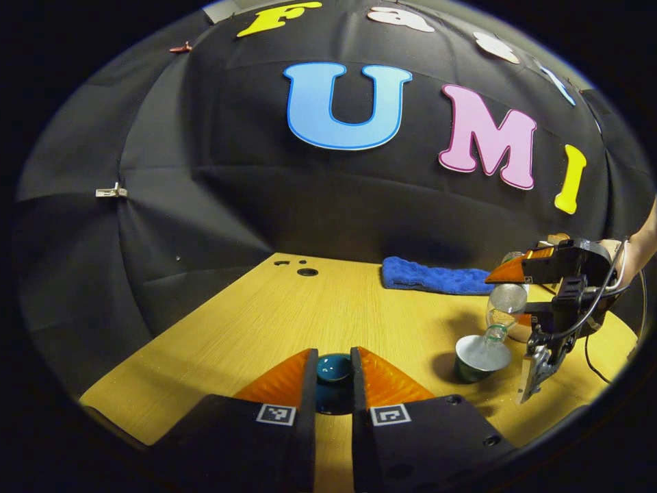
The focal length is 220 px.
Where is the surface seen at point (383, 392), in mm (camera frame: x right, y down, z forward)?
(24, 72, 72)

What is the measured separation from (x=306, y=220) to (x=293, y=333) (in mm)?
394

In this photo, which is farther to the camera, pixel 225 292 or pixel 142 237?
pixel 142 237

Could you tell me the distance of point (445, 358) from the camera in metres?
0.24

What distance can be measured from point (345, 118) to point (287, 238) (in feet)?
1.40

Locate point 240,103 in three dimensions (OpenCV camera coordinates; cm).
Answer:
(-24.5, -45.6, 44.4)

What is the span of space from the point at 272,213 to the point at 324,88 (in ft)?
1.41

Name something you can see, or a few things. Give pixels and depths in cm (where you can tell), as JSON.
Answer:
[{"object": "dark teal teacup lid", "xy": [333, 368], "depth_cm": 10.6}, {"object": "open teal teacup", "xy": [481, 359]}, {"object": "clear water bottle", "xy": [504, 308]}, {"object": "blue towel", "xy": [432, 276], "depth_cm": 54.1}, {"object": "wooden table", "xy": [274, 322], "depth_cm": 32.0}]

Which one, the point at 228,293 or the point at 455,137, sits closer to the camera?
the point at 228,293

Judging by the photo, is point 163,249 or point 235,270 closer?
point 163,249

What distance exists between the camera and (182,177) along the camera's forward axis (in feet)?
1.65

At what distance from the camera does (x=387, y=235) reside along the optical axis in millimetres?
606

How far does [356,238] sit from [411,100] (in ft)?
1.57

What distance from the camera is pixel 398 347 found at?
276 mm

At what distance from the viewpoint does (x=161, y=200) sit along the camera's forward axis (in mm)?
476

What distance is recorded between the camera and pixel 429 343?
281 mm

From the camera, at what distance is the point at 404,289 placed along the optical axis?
49.7 centimetres

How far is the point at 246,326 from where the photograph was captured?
298mm
